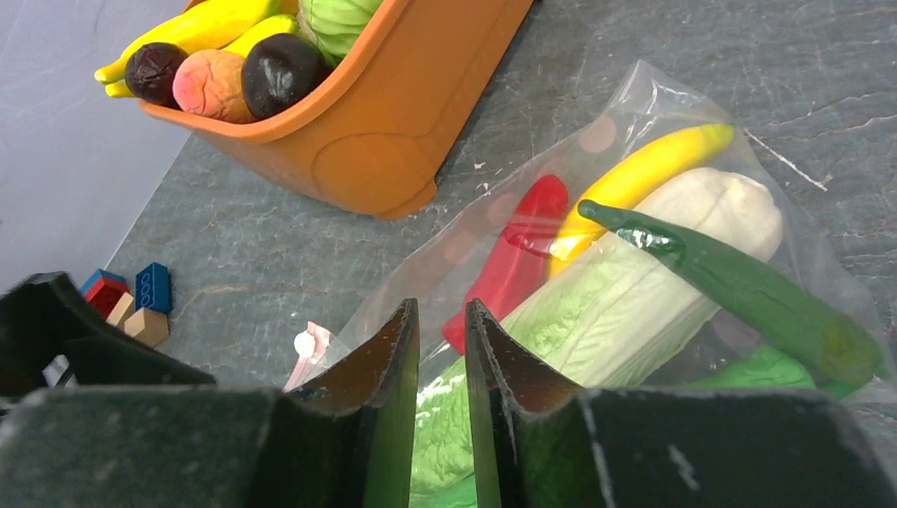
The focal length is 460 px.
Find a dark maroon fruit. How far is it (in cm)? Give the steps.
Pixel: (153, 62)
Edge pixels: (150, 102), (160, 42)
Apparent size = √((160 − 150)² + (102 − 42)²) = 61 px
Real size ≈ 4.7 cm
Distance = focal length × real size ÷ apparent size = 460 × 4.7 ÷ 61 = 35.4 cm
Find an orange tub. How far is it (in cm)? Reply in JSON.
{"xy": [353, 148], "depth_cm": 33.1}
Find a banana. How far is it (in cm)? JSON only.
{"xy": [687, 147], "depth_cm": 27.8}
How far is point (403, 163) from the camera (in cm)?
37.1
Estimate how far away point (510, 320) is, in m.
0.269
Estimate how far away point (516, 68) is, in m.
0.454
